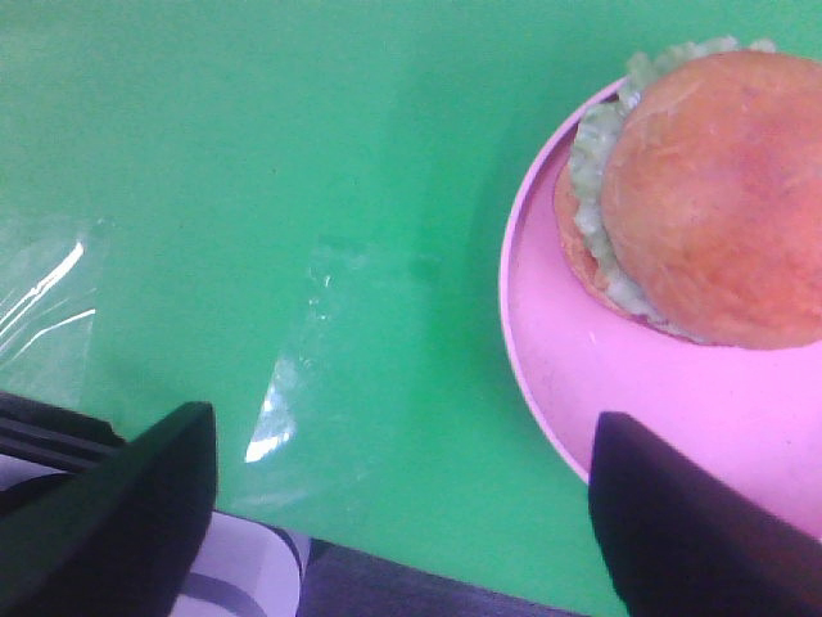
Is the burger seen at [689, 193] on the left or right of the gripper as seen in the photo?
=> right
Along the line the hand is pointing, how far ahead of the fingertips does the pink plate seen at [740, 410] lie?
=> 5.3 in
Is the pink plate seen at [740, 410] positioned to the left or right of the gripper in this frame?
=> right
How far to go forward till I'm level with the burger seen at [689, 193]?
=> 3.3 in
